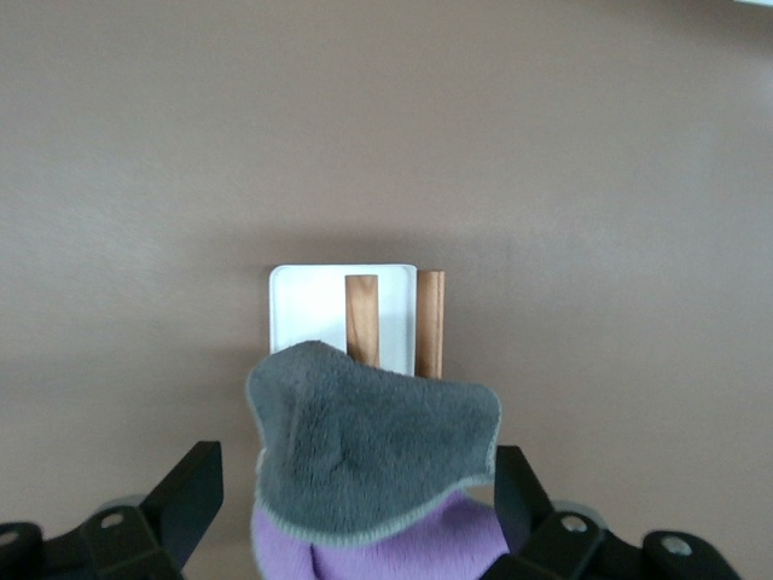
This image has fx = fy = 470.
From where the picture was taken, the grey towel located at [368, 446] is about 18.4 centimeters away.
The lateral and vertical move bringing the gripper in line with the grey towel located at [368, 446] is 0.2 centimeters right and 0.1 centimeters up.
